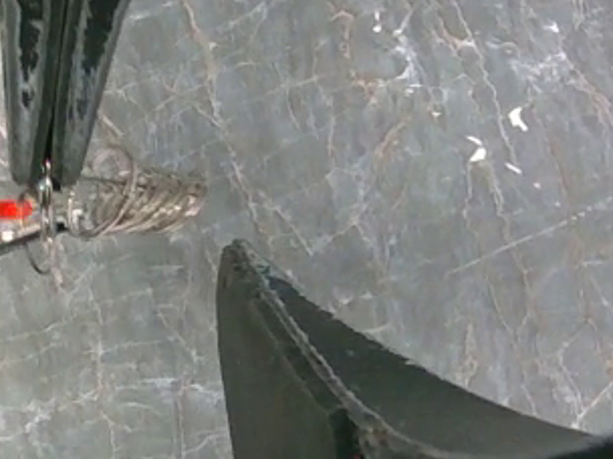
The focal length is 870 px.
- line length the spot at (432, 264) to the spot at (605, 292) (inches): 3
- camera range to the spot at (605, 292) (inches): 17
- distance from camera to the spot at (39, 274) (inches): 14
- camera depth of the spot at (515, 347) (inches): 16
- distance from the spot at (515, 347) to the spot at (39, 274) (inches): 8
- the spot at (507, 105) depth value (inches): 16
